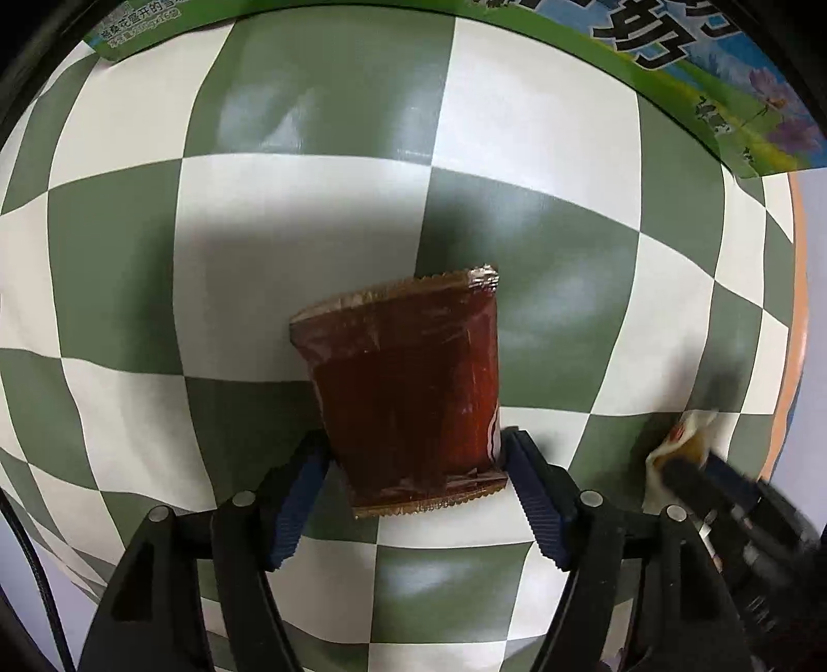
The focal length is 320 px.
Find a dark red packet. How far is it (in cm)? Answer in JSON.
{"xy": [400, 360], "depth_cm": 9.0}
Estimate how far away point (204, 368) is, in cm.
9.8
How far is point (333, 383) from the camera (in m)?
0.092
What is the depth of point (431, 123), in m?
0.080
